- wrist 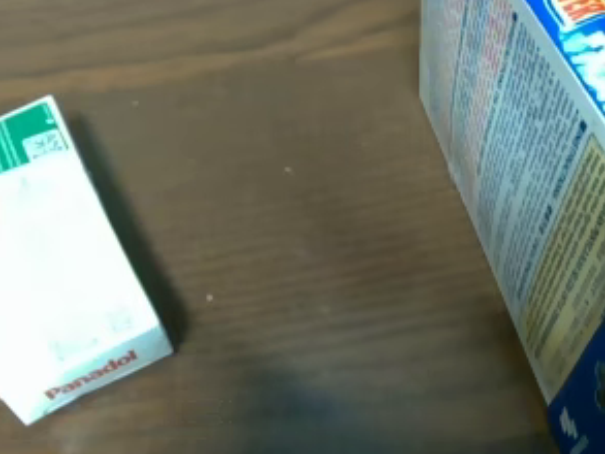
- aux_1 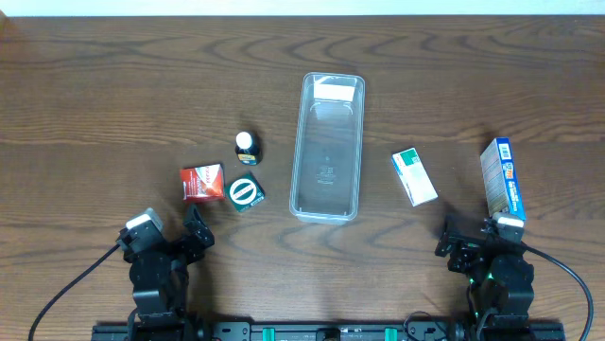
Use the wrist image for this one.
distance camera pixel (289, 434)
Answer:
0.205 m.
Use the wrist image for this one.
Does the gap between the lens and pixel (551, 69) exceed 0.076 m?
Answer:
Yes.
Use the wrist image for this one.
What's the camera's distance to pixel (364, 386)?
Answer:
0.213 m.
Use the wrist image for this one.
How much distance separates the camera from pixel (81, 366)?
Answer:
0.198 m.
